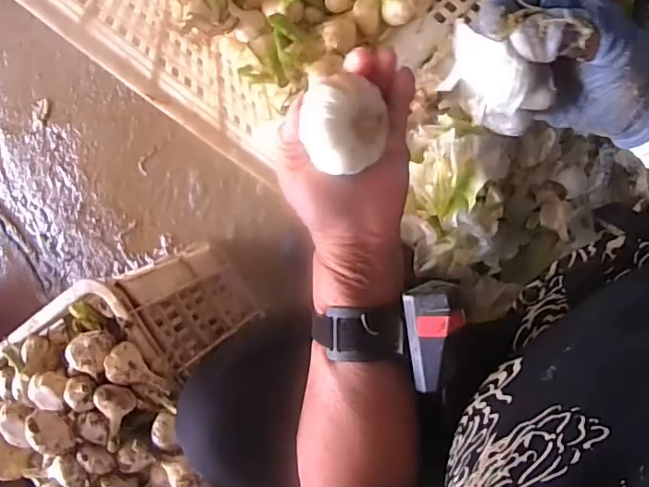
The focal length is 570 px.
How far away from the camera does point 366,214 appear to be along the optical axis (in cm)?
34.9

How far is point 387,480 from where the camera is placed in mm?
345

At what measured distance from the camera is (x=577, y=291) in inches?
15.92

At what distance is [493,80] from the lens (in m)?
0.256

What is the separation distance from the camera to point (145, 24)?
1.676 feet

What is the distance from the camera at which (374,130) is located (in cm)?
33.7

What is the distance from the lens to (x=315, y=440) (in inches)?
14.28

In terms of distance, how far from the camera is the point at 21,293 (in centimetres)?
95.3

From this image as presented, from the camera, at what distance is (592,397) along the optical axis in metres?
0.260

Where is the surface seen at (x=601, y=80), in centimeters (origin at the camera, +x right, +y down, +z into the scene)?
(13.8, -7.7, 24.9)
